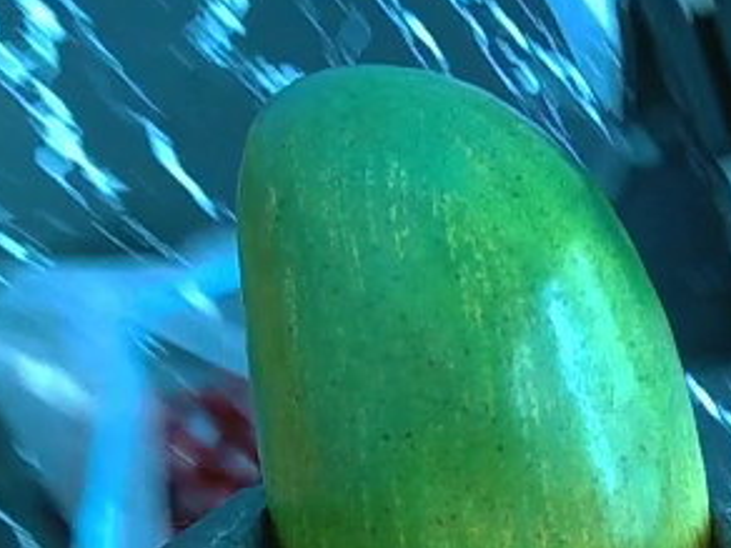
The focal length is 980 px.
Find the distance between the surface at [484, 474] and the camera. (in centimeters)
approx. 11.1 cm
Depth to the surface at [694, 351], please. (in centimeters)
approx. 24.7 cm
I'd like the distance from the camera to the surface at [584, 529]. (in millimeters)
approx. 110 mm
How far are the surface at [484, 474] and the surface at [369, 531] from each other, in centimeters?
approx. 1.6 cm
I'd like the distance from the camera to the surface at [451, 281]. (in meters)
approx. 0.117 m
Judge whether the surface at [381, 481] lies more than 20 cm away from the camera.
no
